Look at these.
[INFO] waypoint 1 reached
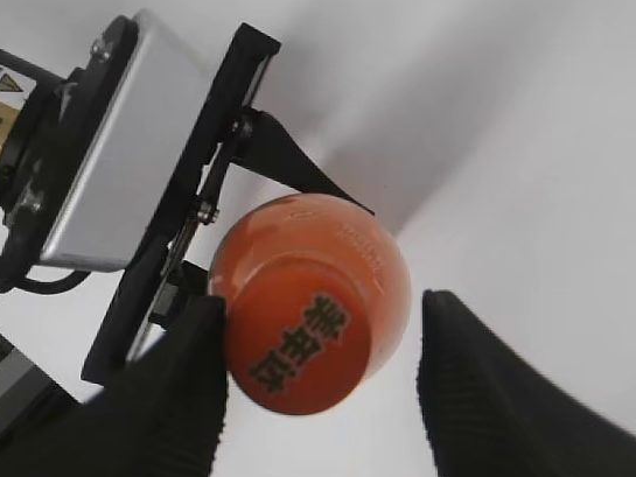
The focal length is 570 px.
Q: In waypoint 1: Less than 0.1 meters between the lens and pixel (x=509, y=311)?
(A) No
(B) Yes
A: A
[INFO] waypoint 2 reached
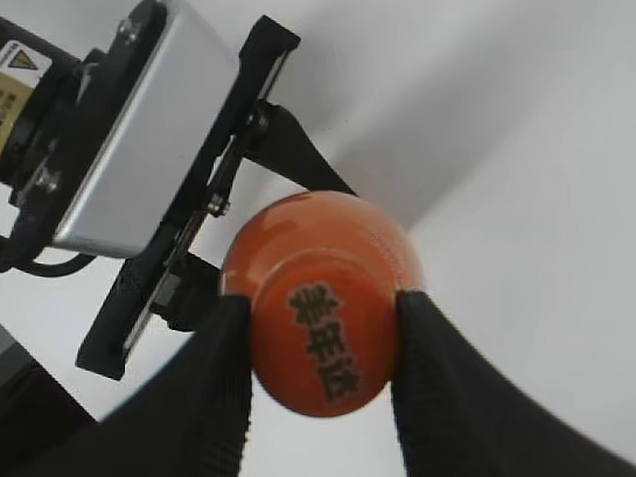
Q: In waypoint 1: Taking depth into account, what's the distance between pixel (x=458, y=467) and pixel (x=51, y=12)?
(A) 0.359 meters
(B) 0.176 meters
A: A
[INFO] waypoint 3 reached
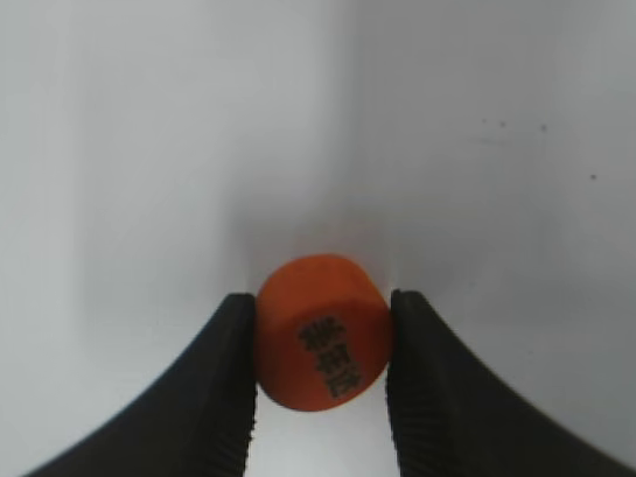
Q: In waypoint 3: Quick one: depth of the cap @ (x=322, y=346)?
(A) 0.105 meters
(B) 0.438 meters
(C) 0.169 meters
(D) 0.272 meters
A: A
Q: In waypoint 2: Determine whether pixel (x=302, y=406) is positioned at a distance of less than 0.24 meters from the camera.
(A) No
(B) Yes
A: B
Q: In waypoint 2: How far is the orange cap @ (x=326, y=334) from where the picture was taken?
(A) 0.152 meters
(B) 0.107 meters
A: B
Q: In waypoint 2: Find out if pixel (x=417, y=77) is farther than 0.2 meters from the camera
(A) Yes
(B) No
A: A
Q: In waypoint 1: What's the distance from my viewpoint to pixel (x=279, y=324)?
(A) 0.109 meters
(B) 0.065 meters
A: A
